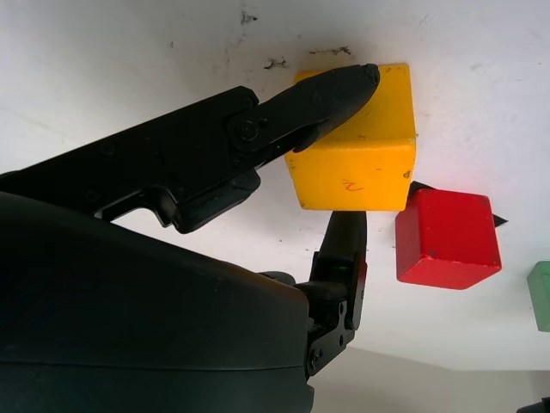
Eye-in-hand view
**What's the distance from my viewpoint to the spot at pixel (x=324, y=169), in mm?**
136 millimeters.

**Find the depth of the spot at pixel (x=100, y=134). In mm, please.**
215 millimeters.

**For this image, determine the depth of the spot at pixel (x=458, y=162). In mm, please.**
190 millimeters.

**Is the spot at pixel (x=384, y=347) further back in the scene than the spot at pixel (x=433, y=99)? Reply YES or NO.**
YES.

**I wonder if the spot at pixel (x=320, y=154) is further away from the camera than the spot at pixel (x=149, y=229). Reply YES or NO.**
NO.

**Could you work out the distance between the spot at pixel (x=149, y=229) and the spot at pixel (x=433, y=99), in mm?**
280 millimeters.

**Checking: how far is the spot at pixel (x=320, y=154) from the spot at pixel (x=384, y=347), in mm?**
745 millimeters.

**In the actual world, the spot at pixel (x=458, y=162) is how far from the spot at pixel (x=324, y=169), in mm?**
100 millimeters.

